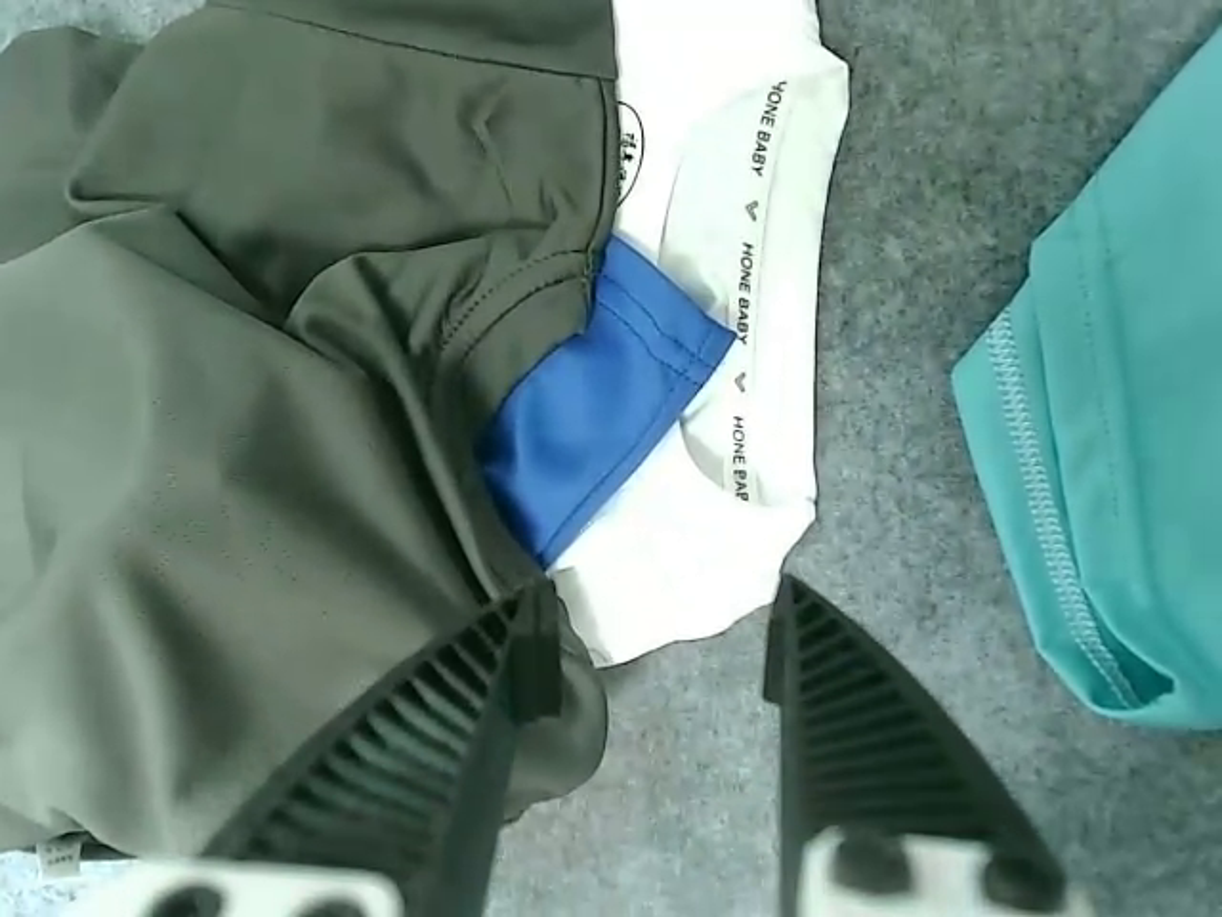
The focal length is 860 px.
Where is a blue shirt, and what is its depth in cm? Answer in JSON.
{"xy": [590, 402], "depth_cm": 24.4}
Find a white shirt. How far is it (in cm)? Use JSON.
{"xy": [745, 287], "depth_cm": 24.3}
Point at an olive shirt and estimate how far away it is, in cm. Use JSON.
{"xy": [210, 440], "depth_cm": 20.4}
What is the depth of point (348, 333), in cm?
23.2
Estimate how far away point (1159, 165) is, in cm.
22.5
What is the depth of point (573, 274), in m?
0.241
